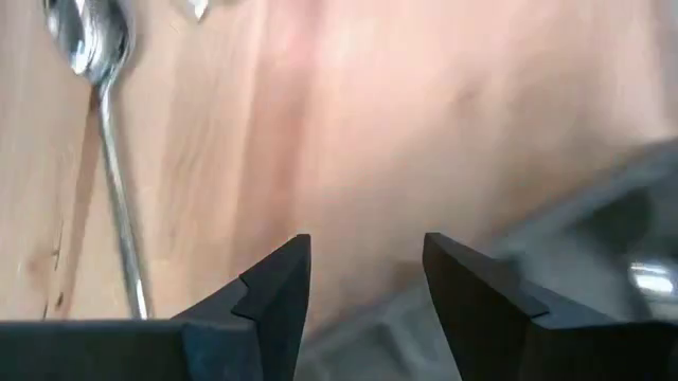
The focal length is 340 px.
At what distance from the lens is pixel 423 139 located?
0.17 metres

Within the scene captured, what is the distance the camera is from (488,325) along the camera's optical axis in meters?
0.07

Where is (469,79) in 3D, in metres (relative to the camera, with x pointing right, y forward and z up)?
(0.065, 0.172, 0.056)

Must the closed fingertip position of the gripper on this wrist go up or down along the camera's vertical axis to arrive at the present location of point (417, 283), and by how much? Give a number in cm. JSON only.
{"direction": "down", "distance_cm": 2.8}

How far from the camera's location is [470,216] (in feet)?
0.57

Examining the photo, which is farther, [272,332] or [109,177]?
[109,177]

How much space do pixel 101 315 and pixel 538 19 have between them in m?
0.27

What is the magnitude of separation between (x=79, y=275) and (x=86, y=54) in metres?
0.12

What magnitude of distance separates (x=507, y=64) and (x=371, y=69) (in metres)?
0.07

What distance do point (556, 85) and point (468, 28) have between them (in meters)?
0.05

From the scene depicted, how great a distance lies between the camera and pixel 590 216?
170 mm

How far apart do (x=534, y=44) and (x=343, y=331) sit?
0.17 metres

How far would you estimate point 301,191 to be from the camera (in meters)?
0.18

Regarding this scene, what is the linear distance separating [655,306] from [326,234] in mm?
164

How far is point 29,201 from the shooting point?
181mm

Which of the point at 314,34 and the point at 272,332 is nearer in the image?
the point at 272,332

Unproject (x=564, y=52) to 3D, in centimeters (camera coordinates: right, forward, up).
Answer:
(11.2, 16.9, 7.0)

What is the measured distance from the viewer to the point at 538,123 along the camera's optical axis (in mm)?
171

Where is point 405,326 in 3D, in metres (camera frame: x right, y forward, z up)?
(0.034, 0.175, -0.069)

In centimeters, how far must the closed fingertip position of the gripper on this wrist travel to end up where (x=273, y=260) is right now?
3.9

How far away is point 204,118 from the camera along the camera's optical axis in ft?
0.58

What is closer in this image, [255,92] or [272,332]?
[272,332]

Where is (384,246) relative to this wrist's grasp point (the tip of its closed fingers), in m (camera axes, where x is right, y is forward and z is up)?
(0.012, 0.066, -0.009)

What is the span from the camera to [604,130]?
17.0 cm

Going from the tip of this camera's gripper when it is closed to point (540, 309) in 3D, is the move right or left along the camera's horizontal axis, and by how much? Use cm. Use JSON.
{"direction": "right", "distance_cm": 2.5}
